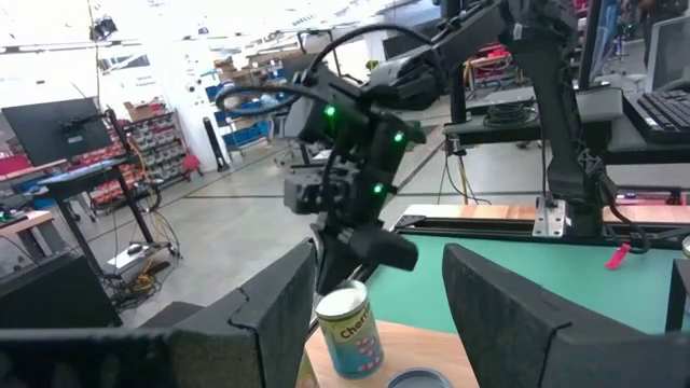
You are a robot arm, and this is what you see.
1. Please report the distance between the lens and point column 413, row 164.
Looks like 162.7 in.
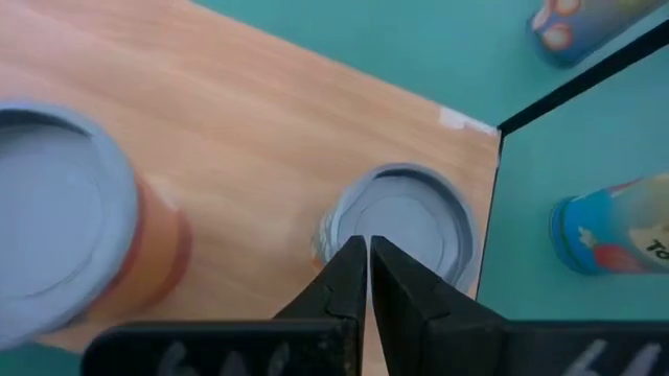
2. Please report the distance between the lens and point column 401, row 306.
Looks like 2.7 in.
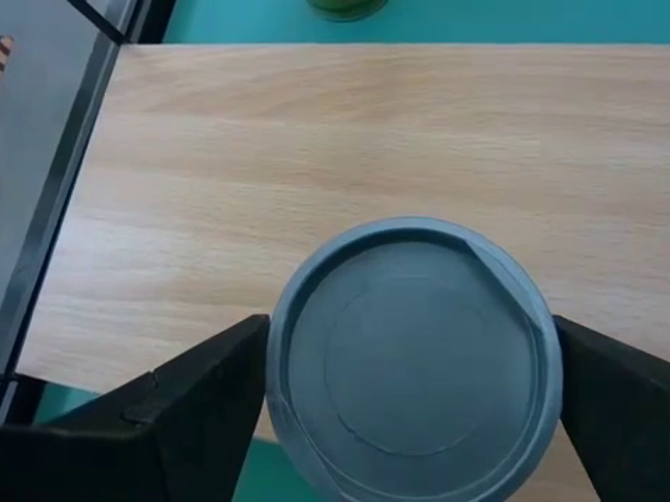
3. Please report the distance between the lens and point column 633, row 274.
Looks like 6.7 in.
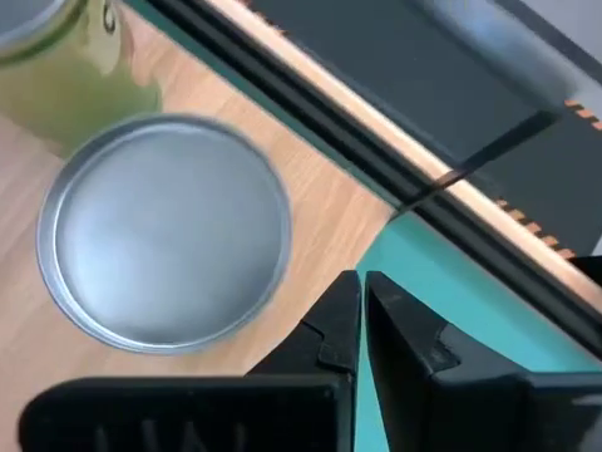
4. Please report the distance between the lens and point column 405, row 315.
Looks like 3.0 in.
